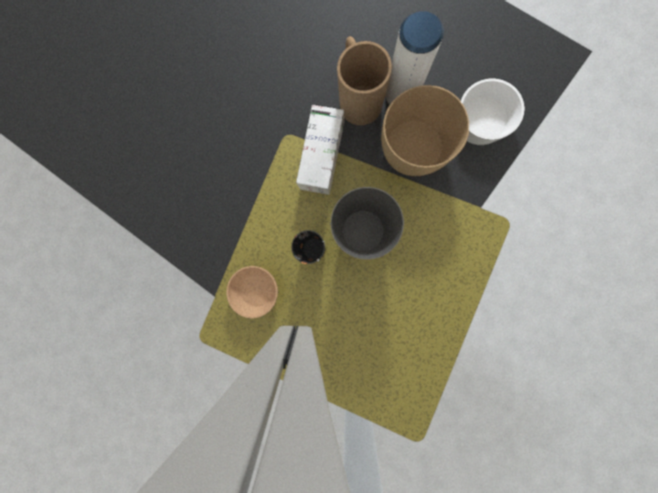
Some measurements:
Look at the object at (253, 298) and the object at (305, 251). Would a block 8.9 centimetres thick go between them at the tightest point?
Nope

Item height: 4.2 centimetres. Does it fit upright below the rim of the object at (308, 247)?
Yep

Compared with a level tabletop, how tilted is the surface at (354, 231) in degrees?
0°

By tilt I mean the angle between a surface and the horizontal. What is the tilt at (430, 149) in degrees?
0°

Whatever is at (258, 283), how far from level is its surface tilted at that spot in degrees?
0°

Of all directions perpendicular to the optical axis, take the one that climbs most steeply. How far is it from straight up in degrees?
85°

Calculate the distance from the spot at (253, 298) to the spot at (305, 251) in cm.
11.5 centimetres

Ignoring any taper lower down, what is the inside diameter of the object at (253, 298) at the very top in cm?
7.7 centimetres

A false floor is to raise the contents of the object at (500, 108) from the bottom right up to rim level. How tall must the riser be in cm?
3.1 centimetres

